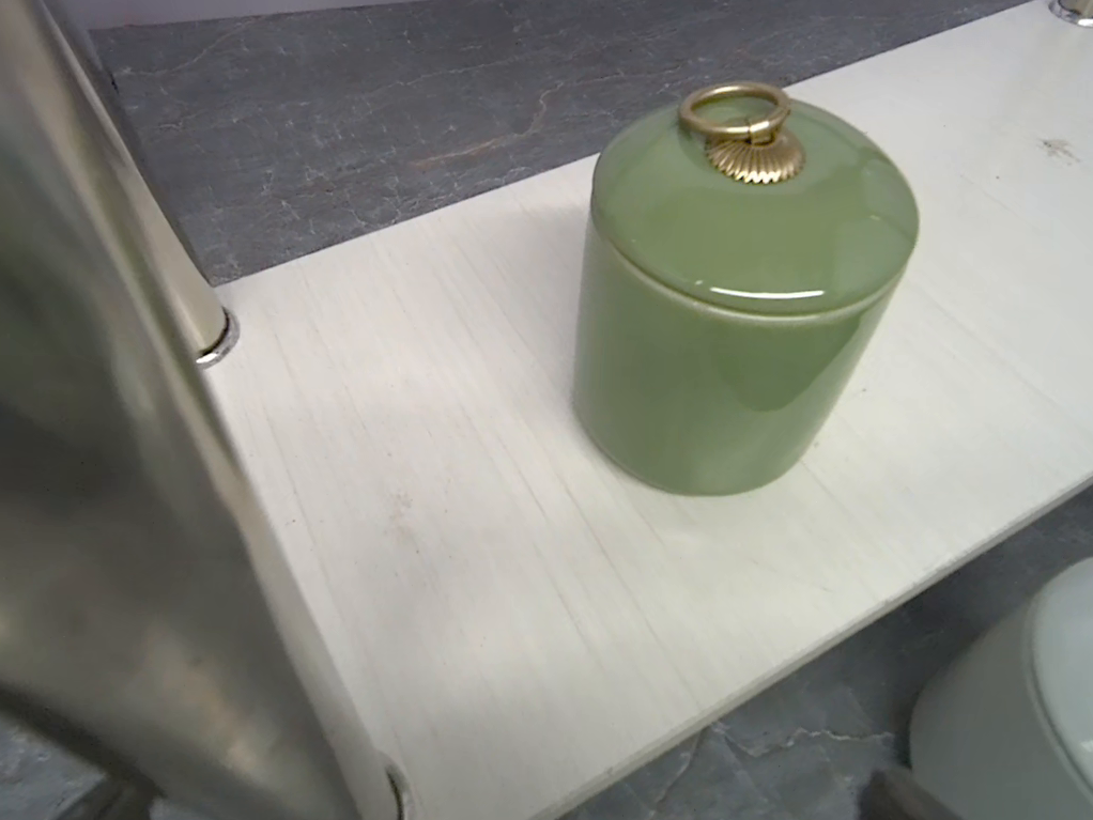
In reality, the glossy olive green canister located at (x=752, y=230) is 6.7 centimeters wide.
The image puts the glossy olive green canister located at (x=752, y=230) at a depth of 15.4 centimeters.
